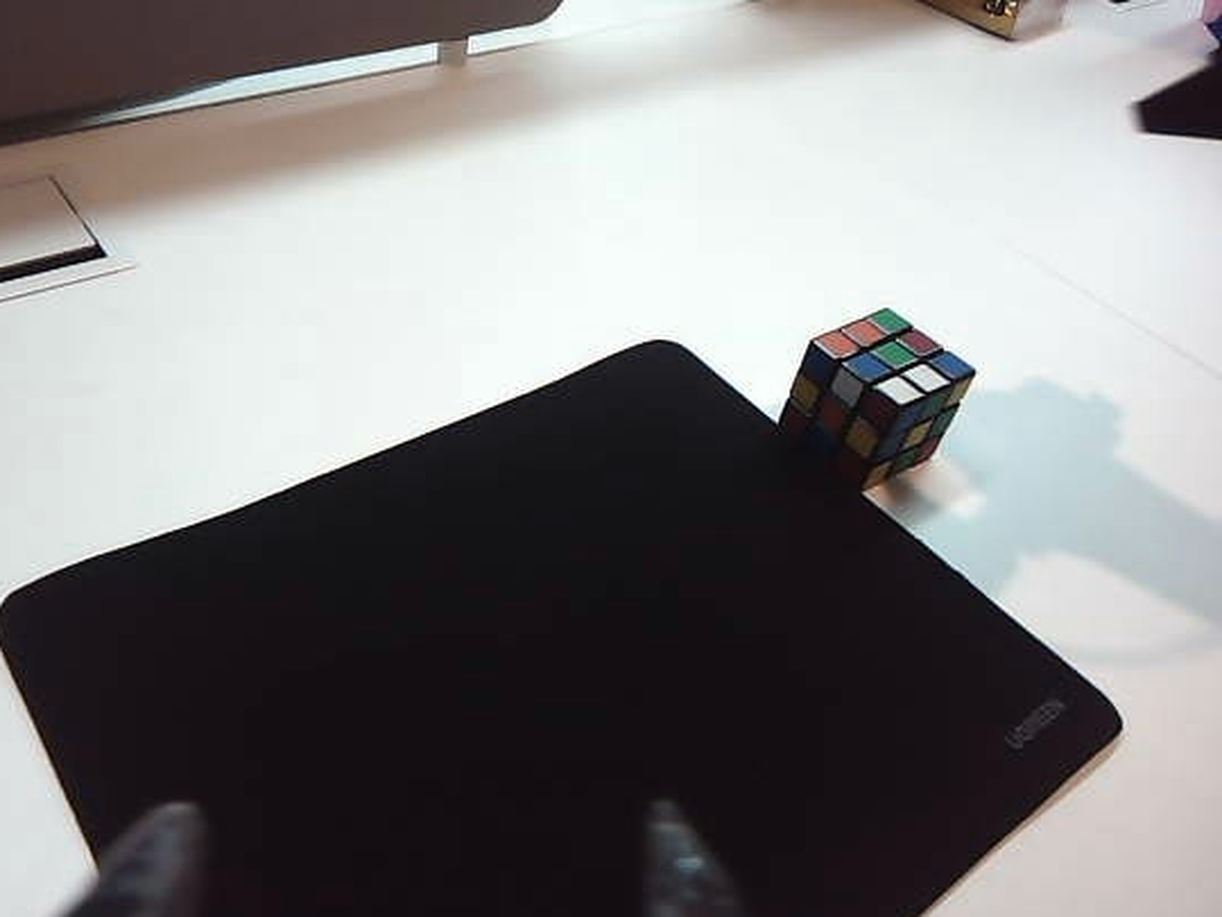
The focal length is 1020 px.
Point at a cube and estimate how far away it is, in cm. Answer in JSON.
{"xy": [876, 390], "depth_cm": 47.3}
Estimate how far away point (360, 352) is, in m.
0.539
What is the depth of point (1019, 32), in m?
0.954
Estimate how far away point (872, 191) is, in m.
0.724
